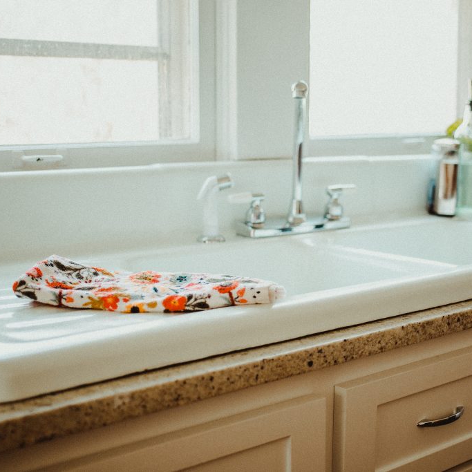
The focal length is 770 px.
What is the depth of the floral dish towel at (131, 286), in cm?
95.5
